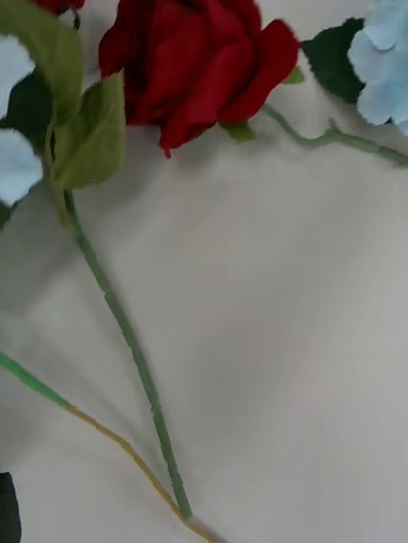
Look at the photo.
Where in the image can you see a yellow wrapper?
No yellow wrapper visible.
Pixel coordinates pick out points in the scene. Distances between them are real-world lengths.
Between point x=335, y=166 and point x=271, y=289, how far is it? A rough figure will do. Don't use digits.
Nine centimetres.
What depth would a depth sensor at the camera report for the red flower at x=198, y=50? A rough figure will do. Don't use digits.
Nineteen centimetres.
Point x=380, y=458 — depth? A rough figure will do. Don't use digits.
Thirty-one centimetres.
